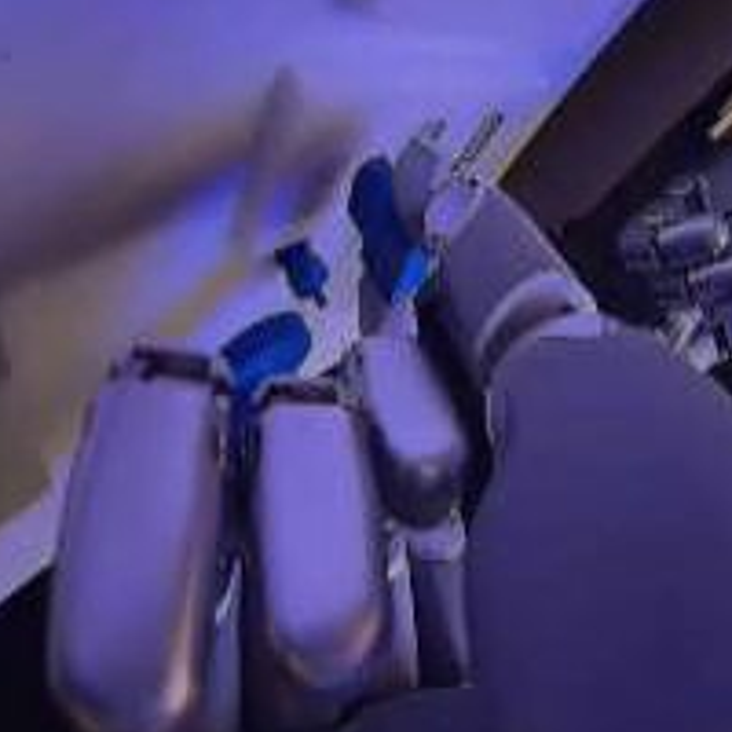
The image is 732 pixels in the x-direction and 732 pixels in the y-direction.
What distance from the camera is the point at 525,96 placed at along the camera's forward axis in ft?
0.571

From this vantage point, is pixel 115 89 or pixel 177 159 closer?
pixel 115 89

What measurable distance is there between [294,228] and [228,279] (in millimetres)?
25

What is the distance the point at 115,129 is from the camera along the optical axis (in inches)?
3.22

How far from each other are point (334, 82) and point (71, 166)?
0.059 m

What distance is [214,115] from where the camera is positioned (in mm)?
97

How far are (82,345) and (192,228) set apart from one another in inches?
1.48

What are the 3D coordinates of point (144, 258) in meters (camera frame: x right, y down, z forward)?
(-0.054, -0.021, 0.116)

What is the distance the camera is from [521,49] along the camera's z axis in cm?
14.2

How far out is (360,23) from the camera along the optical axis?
100 mm

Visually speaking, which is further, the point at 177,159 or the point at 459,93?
the point at 459,93

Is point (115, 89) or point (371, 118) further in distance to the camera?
point (371, 118)

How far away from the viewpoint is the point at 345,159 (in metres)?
0.137

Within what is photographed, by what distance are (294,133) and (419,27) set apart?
0.117ft

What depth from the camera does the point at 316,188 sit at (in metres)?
0.140

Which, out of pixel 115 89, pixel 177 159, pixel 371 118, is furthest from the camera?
pixel 371 118

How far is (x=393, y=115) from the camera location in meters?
0.133

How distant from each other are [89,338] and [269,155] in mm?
59

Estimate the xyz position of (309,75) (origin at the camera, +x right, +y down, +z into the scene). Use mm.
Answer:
(-15, -51, 104)

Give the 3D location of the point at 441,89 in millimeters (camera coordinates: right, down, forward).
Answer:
(20, -65, 136)

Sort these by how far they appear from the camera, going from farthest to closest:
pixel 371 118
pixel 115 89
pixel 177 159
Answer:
pixel 371 118 → pixel 177 159 → pixel 115 89

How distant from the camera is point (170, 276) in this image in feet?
0.426

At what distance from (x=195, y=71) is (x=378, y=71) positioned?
0.048 meters
